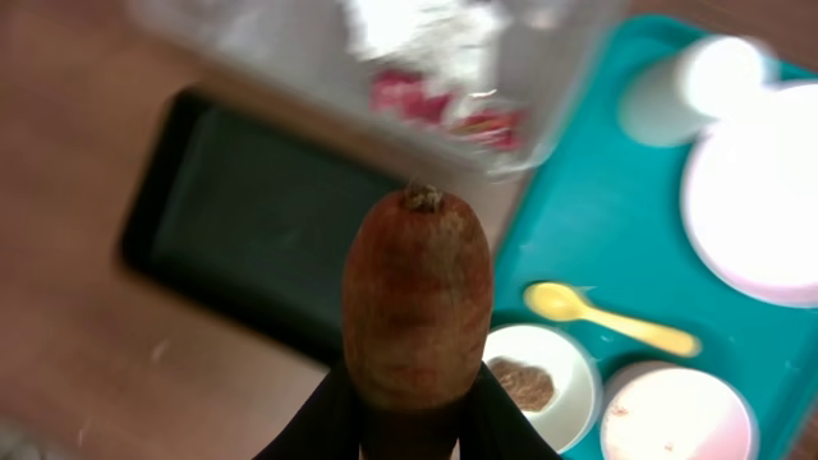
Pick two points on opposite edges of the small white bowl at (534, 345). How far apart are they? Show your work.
Real span: about 11.0 cm
Edge pixels: (512, 326), (590, 429)
Apparent span = sqrt((590 - 512)^2 + (429 - 326)^2) = 129 px
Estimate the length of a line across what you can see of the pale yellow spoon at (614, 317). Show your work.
Real span: about 16.5 cm
Edge pixels: (524, 293), (698, 341)
Apparent span = sqrt((698 - 524)^2 + (341 - 293)^2) = 180 px
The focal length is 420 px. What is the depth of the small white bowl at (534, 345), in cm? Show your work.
Distance = focal length * real span / apparent span = 420 * 11.0 / 129 = 35.8 cm
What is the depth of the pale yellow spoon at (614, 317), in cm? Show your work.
Distance = focal length * real span / apparent span = 420 * 16.5 / 180 = 38.5 cm
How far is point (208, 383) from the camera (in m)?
0.428
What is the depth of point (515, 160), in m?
0.361
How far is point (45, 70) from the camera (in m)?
0.414
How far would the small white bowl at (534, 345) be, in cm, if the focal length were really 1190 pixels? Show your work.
Distance = focal length * real span / apparent span = 1190 * 11.0 / 129 = 101.5 cm
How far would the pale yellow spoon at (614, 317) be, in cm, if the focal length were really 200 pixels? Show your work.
Distance = focal length * real span / apparent span = 200 * 16.5 / 180 = 18.3 cm
